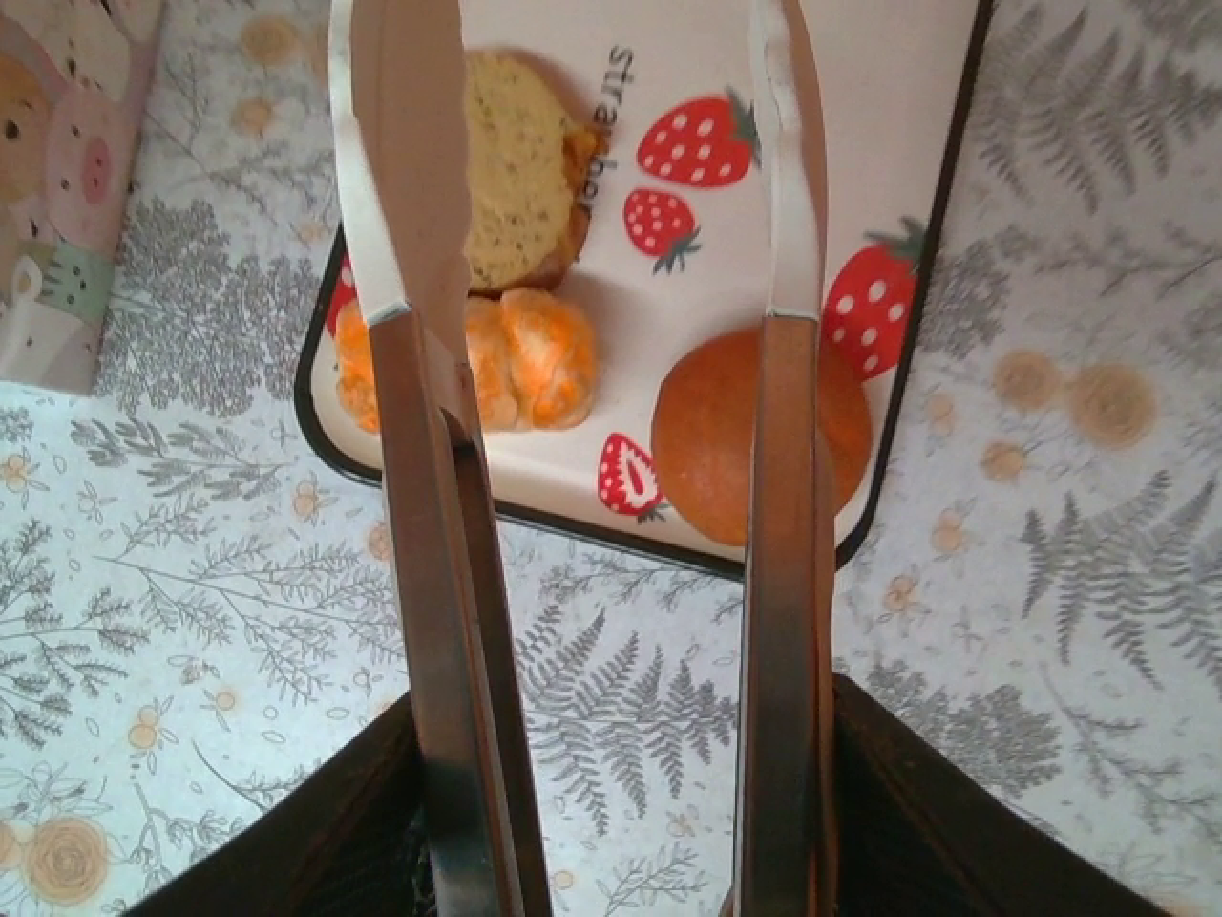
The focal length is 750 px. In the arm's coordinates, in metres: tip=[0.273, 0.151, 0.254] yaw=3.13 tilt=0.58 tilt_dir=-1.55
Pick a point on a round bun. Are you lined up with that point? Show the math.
Round bun: at (709, 436)
Going straight down, the gripper lands at: (637, 596)
Offset right in the picture ≈ 0.029 m
Offset up in the picture ≈ 0.065 m
Picture right, in the arm's axes = (cos(yaw), sin(yaw)) = (cos(3.13), sin(3.13)) = (-1.000, 0.012)
Picture up, in the arm's axes = (-sin(yaw), cos(yaw)) = (-0.012, -1.000)
Move = offset right × picture right + offset up × picture up = 0.029 × (-1.000, 0.012) + 0.065 × (-0.012, -1.000) = (-0.030, -0.065) m
Goal = tip + move = (0.273, 0.151) + (-0.030, -0.065) = (0.243, 0.086) m
Distance to move = √((-0.030)² + (-0.065)²) = 0.072 m
Lined up (within 0.02 m)? 0.072 ≥ 0.02, so no
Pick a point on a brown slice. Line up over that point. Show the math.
Brown slice: at (514, 163)
Going straight down, the gripper lands at: (637, 596)
Offset right in the picture ≈ -0.051 m
Offset up in the picture ≈ 0.193 m
Picture right, in the arm's axes = (cos(yaw), sin(yaw)) = (cos(3.13), sin(3.13)) = (-1.000, 0.012)
Picture up, in the arm's axes = (-sin(yaw), cos(yaw)) = (-0.012, -1.000)
Move = offset right × picture right + offset up × picture up = -0.051 × (-1.000, 0.012) + 0.193 × (-0.012, -1.000) = (0.049, -0.194) m
Goal = tip + move = (0.273, 0.151) + (0.049, -0.194) = (0.322, -0.043) m
Distance to move = √(0.049² + (-0.194)²) = 0.200 m
Already lined up (within 0.02 m)? 0.200 ≥ 0.02, so no
